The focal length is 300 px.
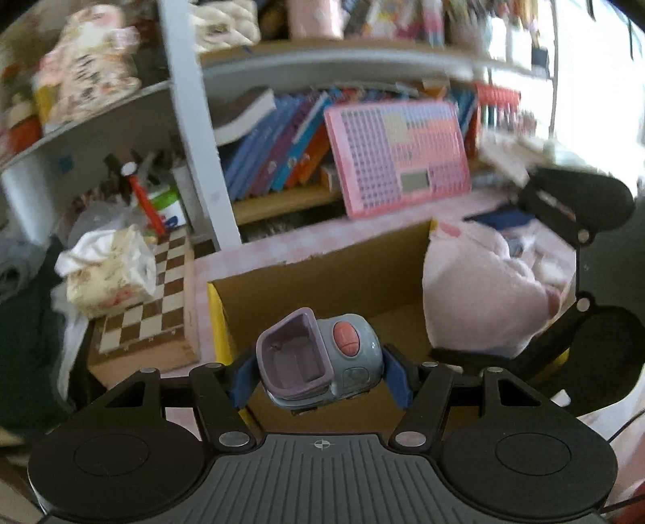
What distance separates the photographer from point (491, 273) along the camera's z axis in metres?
0.15

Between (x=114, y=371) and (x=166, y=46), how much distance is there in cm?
44.0

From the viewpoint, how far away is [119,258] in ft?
1.02

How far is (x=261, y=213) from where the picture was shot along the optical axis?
0.53m

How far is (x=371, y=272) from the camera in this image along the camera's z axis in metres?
0.31

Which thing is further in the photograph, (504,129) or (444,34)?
(504,129)

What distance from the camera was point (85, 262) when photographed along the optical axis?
29.6 cm

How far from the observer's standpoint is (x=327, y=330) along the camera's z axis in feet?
0.42

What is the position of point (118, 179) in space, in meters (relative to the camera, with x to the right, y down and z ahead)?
(-0.465, -0.223, 0.540)

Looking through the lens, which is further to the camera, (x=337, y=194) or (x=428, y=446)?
(x=337, y=194)

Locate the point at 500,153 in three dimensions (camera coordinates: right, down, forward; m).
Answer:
(0.423, -0.299, 0.586)

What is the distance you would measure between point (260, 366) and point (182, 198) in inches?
19.30

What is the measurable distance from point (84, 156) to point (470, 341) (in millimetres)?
844

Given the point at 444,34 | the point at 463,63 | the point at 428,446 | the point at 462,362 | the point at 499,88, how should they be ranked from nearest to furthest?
the point at 428,446 < the point at 462,362 < the point at 444,34 < the point at 463,63 < the point at 499,88

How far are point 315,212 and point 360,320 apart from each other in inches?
19.83

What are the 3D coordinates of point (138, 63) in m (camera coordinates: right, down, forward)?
(-0.305, -0.354, 0.330)

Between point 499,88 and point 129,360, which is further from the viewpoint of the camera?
point 499,88

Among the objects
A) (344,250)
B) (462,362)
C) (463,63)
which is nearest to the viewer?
(462,362)

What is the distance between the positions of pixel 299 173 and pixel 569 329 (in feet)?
1.79

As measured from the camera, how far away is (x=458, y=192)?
60.1cm

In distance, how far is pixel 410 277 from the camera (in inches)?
13.32

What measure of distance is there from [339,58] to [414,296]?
1.637 feet

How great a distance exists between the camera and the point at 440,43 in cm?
45.3
